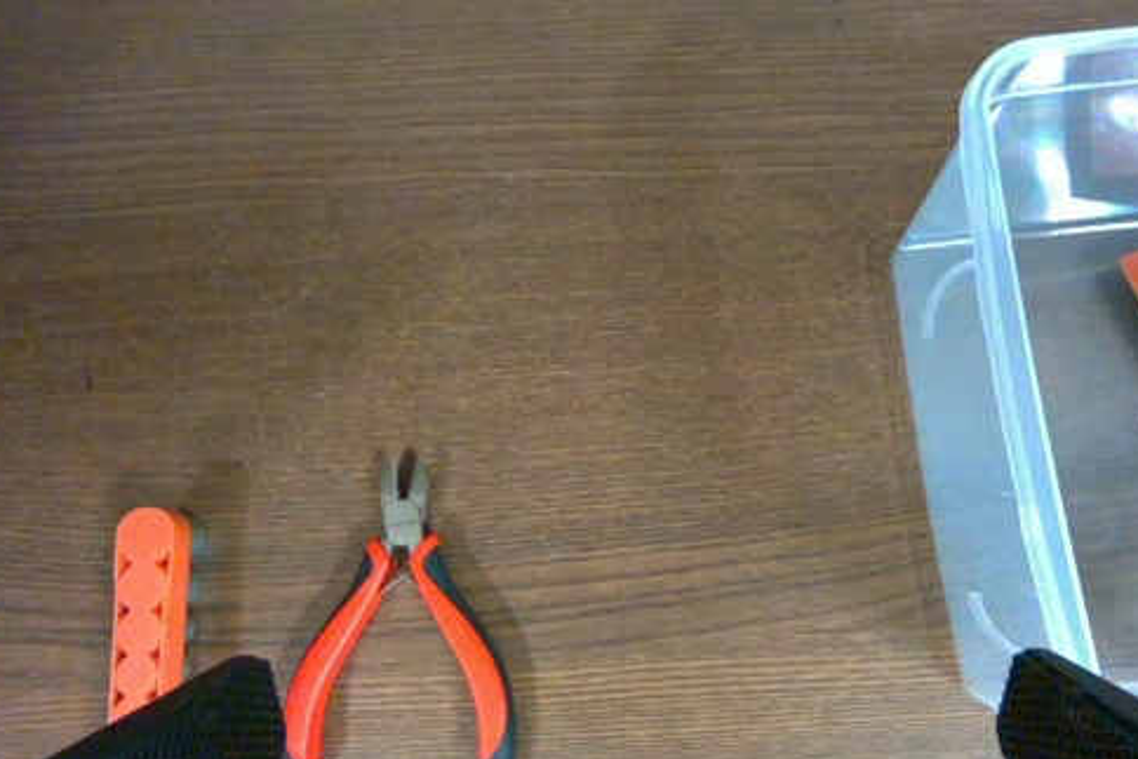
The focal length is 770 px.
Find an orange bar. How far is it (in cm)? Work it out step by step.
Location: (146, 616)
Edge pixels: (114, 613), (187, 616)
Size in pixels = sqrt((187 - 114)^2 + (616 - 613)^2) = 73 px
Actual size ≈ 2.2 cm
Depth = focal length * actual size / size in pixels = 770 * 2.2 / 73 = 23.2 cm
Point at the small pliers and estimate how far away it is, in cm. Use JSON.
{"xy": [403, 522], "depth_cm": 25.7}
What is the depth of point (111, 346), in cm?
27.8
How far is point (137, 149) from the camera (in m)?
0.29
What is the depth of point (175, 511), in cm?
26.6
